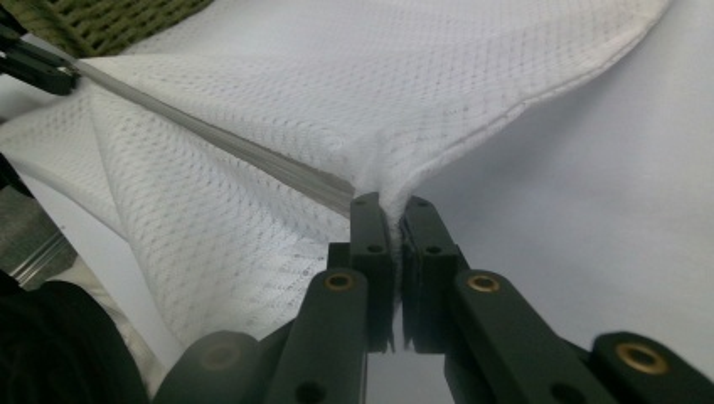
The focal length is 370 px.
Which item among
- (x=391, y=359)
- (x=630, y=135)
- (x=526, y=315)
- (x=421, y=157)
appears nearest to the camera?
(x=526, y=315)

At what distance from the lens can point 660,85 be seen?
0.202 m

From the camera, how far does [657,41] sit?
0.721 feet

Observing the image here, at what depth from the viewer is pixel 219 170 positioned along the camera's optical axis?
20.9 centimetres

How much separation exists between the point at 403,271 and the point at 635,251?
131mm

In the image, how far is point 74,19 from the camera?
1.024 ft

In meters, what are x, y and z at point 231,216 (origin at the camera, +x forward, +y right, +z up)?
(0.188, -0.064, -0.008)

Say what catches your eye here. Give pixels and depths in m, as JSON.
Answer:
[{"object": "zipper", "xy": [211, 133], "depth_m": 0.218}]

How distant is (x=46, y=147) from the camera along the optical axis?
297 millimetres

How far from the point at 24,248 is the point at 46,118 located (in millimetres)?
1230

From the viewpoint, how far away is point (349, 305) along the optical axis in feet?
0.211

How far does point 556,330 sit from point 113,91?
13.00 inches

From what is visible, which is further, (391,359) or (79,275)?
(79,275)

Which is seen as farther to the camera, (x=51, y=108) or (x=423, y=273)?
(x=51, y=108)

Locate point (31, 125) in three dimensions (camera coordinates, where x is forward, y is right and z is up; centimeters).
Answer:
(31.8, -28.5, 6.7)

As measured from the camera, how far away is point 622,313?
14.6 cm

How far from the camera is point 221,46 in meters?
0.343

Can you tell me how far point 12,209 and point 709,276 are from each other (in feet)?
5.971
